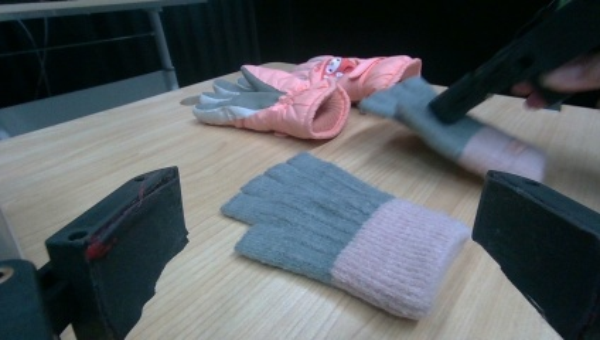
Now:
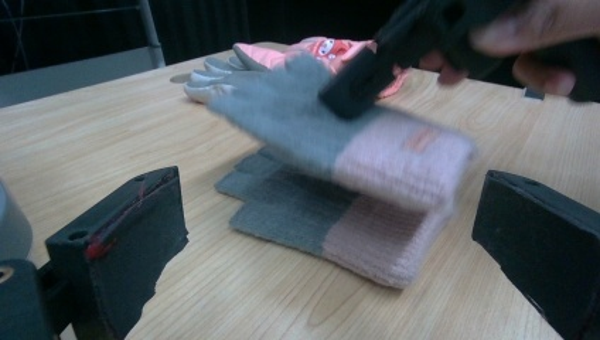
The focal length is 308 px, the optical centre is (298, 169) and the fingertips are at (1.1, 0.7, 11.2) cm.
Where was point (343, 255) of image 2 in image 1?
[352, 283]
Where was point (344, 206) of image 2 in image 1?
[354, 229]
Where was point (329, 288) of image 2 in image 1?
[338, 318]
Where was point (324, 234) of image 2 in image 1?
[333, 260]
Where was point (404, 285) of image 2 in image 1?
[418, 316]
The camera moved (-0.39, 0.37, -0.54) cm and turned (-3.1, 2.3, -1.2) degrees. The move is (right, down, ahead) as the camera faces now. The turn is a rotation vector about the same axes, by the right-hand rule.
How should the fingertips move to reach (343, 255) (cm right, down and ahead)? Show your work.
In image 1: (352, 283)
Lens distortion: small
Without the rotation = (352, 283) rotated by (3.1, -2.3, 1.2) degrees = (336, 265)
Parallax in y = 265 - 255 = 10 px
Pixels from centre = 265 - 169 = 96 px
Depth = (focal length · move down - pixels from centre · move ahead) / parallax = (308 · 0.37 - 96 · (-0.54)) / 10 = (113.96 - (-51.84)) / 10 = 165.8 / 10 = 16.6 cm
Right of the camera = (x - centre x) · depth / focal length = (343 - 298) · 16.6 / 308 = 2.4 cm
Down from the camera = (y - centre y) · depth / focal length = (255 - 169) · 16.6 / 308 = 4.6 cm
Offset = (right, down, depth) - fingertips = (2.4, 4.6, 16.6) - (1.1, 0.7, 11.2) = (1.3, 3.9, 5.4) cm
Between the fingers? no
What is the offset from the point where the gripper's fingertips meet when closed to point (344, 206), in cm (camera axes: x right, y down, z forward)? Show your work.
In image 1: (354, 229)
Lens distortion: small
Without the rotation = (354, 229) rotated by (3.1, -2.3, 1.2) degrees = (340, 213)
Parallax in y = 213 - 206 = 7 px, too small to triangulate
Estimated depth ≈ 20.0 cm
Right of the camera = (x - centre x) · depth / focal length = (344 - 298) · 20.0 / 308 = 3.0 cm
Down from the camera = (y - centre y) · depth / focal length = (206 - 169) · 20.0 / 308 = 2.4 cm
Offset = (right, down, depth) - fingertips = (3.0, 2.4, 20.0) - (1.1, 0.7, 11.2) = (1.9, 1.7, 8.8) cm
Between the fingers? no
